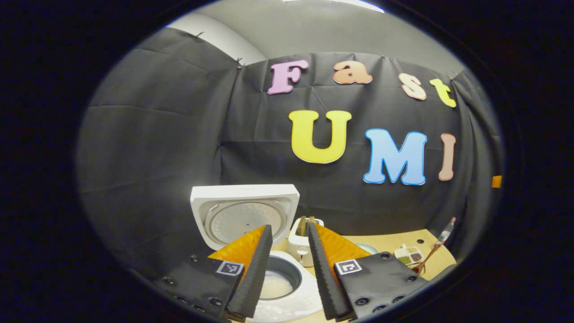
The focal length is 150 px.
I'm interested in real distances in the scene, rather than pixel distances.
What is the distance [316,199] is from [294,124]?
48.5cm

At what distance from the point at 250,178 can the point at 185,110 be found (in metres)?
0.638

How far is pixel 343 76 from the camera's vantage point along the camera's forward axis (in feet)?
2.271

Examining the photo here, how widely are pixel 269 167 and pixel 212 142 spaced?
446mm

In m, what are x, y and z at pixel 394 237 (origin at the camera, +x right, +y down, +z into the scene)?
(0.645, 0.511, 0.563)

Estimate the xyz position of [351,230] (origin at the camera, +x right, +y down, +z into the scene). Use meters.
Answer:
(0.372, 0.444, 0.687)

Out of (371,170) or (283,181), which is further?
(283,181)

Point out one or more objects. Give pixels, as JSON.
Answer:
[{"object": "rice cooker", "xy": [251, 224]}]

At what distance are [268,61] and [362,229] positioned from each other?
60.81 inches

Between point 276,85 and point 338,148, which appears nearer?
point 338,148

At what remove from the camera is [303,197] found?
0.758m

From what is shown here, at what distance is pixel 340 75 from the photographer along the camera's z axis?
69.8 centimetres

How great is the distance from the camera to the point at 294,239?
1.523ft

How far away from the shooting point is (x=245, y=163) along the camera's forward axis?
876 mm

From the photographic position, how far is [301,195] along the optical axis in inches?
30.01

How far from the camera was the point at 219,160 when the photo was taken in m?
0.926

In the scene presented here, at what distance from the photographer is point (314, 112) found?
738 millimetres
